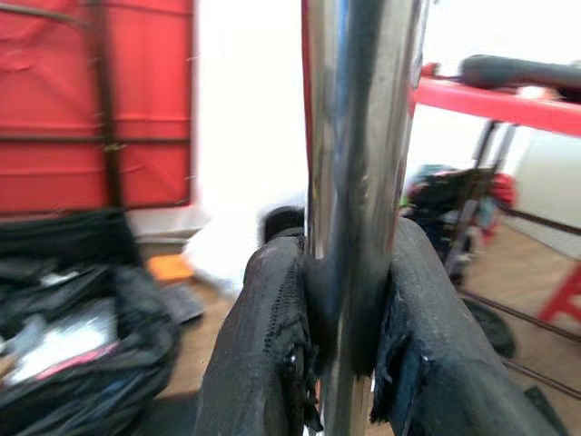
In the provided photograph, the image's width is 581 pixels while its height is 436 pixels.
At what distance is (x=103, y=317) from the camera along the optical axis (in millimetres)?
804

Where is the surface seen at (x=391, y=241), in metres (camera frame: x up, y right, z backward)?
(-0.005, 0.018, -0.067)

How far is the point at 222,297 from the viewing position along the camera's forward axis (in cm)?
110.6

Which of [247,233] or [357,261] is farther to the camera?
[247,233]

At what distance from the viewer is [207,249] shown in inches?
44.60

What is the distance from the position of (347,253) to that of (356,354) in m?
0.025

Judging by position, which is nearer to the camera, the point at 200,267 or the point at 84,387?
the point at 84,387

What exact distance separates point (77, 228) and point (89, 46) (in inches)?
17.59

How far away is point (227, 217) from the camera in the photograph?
3.730 feet

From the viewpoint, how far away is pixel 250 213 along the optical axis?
3.712 feet

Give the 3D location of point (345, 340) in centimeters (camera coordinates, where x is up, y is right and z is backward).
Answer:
(-2.5, 1.1, -7.4)

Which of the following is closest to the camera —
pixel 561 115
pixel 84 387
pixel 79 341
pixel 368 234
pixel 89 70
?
pixel 368 234

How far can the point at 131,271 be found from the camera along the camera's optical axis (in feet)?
2.581

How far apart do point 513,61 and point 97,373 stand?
2.548 feet

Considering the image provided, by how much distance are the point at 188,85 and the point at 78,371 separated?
0.771 m

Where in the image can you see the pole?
[362,183]

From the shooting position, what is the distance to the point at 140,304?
2.468 ft

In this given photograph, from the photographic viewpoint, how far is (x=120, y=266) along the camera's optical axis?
79.0cm
